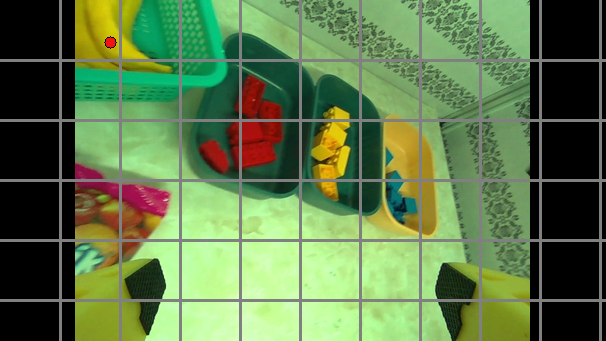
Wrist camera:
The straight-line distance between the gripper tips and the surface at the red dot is 0.349m.
